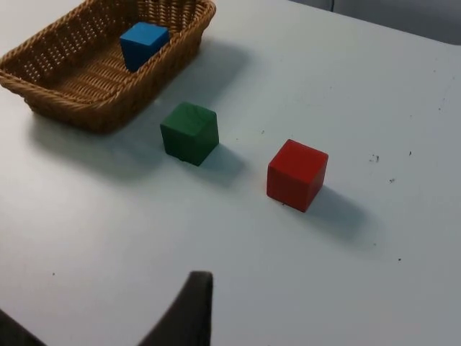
1. Nudge the red cube at pixel [297, 169] a little leftward in the picture: are the green cube at pixel [189, 129] and the red cube at pixel [297, 169] then further apart or closer together?
closer together
2. Is less or more of the blue cube at pixel [145, 39] found on the photo's left half than on its right half?
more
3. Scanning the photo from top to bottom, which of the blue cube at pixel [145, 39] or the red cube at pixel [297, 169] would you reach first?
the blue cube
4. To line the red cube at pixel [297, 169] up horizontally with the green cube at pixel [189, 129] in the image, which way should it slide, left or right?
left
